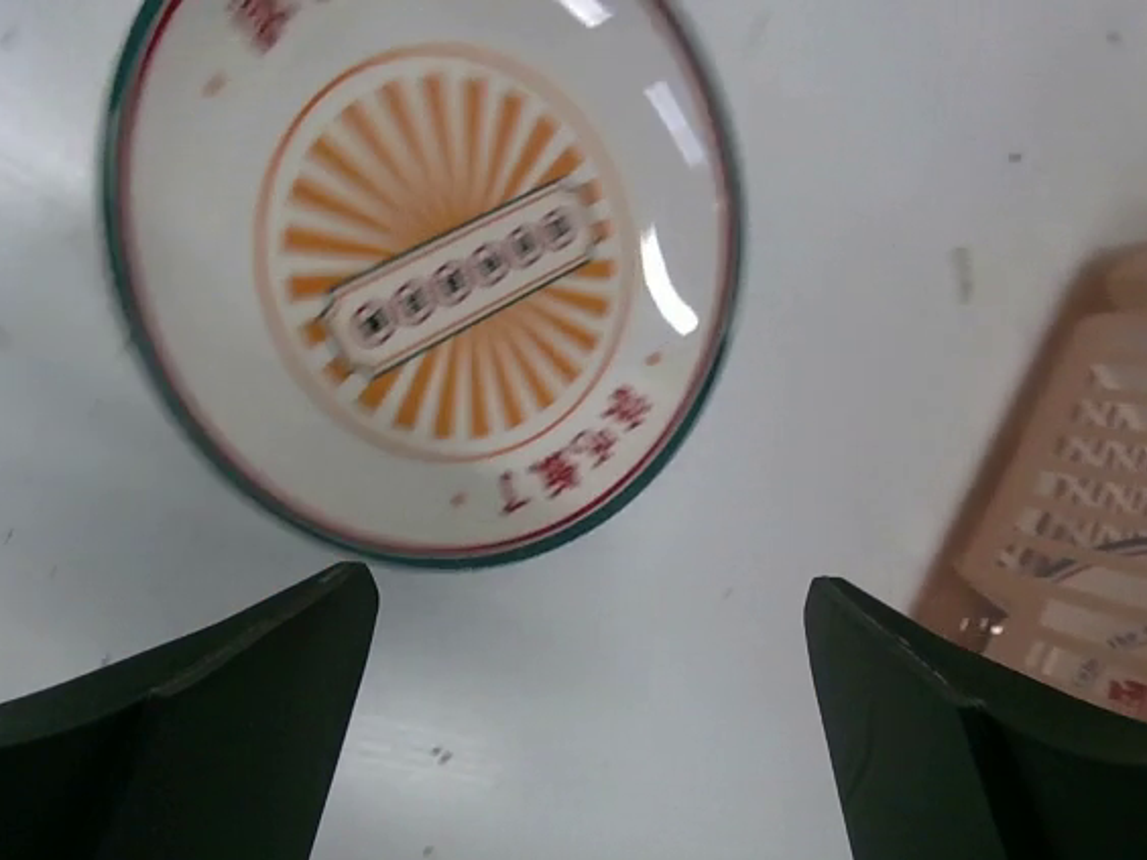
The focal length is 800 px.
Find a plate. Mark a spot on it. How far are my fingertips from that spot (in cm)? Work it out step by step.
Where the fingertips would meet: at (585, 584), depth ≈ 14.9 cm
Plate: at (426, 238), depth ≈ 24.1 cm
Ahead = object depth - fingertip depth = 24.1 - 14.9 = 9.2 cm
Right of the fingertips ≈ -5.2 cm
Down from the fingertips ≈ -9.4 cm
Distance = √(ahead² + right² + down²) = √(9.2² + (-5.2)² + (-9.4)²) = 14.1 cm
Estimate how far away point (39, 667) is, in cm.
21.5
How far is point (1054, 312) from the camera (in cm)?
46.0
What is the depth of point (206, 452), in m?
0.21
